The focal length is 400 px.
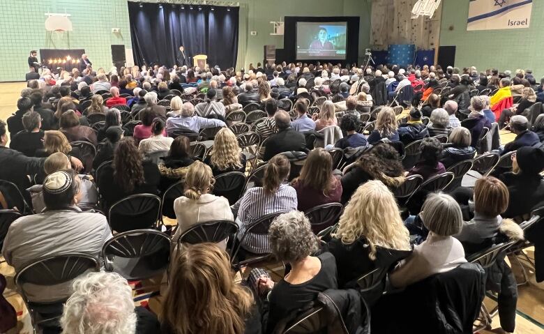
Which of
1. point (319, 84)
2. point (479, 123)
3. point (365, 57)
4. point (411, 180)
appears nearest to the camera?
point (411, 180)

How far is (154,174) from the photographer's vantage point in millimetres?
4027

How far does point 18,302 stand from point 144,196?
4.64ft

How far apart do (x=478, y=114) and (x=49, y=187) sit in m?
6.35

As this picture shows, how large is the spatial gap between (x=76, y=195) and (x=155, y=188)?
1.22m

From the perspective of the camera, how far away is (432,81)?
12.3 metres

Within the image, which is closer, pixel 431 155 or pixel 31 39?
pixel 431 155

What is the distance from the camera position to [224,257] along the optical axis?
1.78 m

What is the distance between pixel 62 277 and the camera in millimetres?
2545

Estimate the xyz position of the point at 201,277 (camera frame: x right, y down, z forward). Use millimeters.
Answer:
(-291, 457, 1643)

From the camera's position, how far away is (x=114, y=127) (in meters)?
5.00

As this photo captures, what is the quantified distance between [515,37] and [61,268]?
1727cm

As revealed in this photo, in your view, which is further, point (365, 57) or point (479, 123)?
point (365, 57)

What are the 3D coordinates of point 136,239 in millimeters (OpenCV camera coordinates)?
(-982, 525, 2863)

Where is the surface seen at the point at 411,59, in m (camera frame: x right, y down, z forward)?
(6.94, -5.36, 19.75)

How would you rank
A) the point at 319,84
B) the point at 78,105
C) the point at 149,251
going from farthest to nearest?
the point at 319,84
the point at 78,105
the point at 149,251

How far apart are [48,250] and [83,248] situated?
205 millimetres

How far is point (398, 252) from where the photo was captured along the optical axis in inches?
97.0

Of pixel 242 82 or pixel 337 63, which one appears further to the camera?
pixel 337 63

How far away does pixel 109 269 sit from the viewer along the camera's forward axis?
2.91 metres

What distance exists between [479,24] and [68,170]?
17.6 meters

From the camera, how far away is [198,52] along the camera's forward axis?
20.5 m

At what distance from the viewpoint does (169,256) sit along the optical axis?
3182 mm
